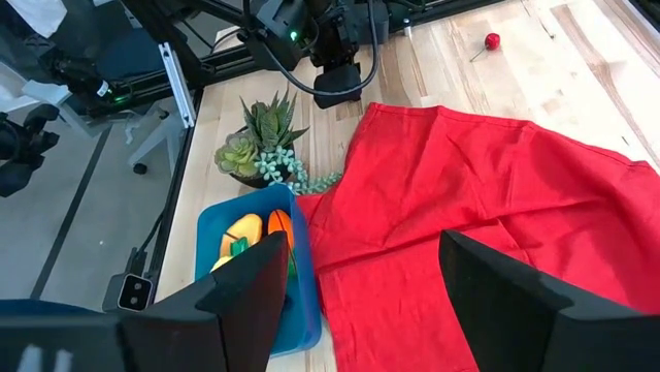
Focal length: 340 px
The surface at [595, 110] sits 415 millimeters from the camera.
Relative to the camera, the surface at [156, 194] sits at a depth of 1757 millimeters.
Measured from the camera, the farther of the surface at [162, 143] and the surface at [325, 298] is the surface at [162, 143].
Measured from the camera, the surface at [491, 302] is 76 millimeters away.
The surface at [597, 275] is at a depth of 321 millimeters.
Measured in 3D, the distance from the surface at [491, 302] to the surface at [325, 298] is 323 millimeters.
From the surface at [188, 249] to the surface at [162, 143] it is 1714 millimeters.
The estimated depth of the surface at [188, 249] from the camera is 483 millimeters.
